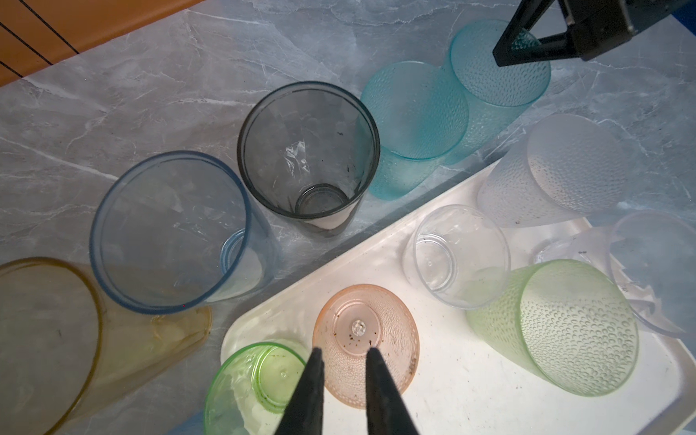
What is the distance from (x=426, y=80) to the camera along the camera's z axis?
0.201 metres

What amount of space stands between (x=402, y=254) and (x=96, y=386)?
236 mm

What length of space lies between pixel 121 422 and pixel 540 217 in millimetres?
398

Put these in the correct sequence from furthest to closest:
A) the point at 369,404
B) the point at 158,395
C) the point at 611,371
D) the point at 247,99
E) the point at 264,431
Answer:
1. the point at 247,99
2. the point at 158,395
3. the point at 264,431
4. the point at 611,371
5. the point at 369,404

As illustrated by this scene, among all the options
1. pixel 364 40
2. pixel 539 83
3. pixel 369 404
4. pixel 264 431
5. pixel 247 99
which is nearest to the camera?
pixel 369 404

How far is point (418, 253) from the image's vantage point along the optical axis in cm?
27.6

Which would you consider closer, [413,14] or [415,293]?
[415,293]

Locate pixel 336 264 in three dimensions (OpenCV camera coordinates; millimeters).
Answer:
(-12, 44, 268)

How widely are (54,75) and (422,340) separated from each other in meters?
0.522

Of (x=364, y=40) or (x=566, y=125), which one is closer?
(x=566, y=125)

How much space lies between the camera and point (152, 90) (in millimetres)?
322

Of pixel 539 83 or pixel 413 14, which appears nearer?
pixel 539 83

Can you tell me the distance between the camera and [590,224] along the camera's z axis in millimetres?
280

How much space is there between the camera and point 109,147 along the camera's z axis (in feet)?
0.989

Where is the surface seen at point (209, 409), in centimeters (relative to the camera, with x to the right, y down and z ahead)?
(-8.9, 11.5, 17.1)

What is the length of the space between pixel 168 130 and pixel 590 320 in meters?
0.426

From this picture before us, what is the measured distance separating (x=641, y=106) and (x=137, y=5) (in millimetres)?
668

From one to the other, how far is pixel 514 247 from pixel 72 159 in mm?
500

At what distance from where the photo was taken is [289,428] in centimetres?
6.2

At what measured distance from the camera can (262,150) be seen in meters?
0.173

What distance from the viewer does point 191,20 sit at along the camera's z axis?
1.147ft

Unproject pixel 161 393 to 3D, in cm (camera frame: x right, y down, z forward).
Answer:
(-17.1, 15.1, 24.3)

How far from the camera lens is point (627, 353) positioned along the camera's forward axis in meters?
0.170
